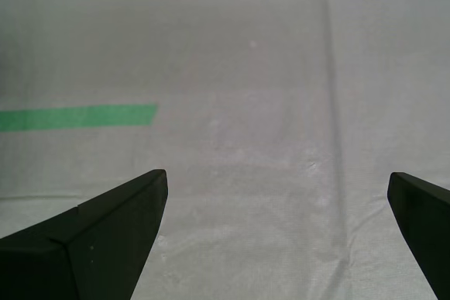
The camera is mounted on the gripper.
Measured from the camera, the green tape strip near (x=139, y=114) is 0.271 m away.
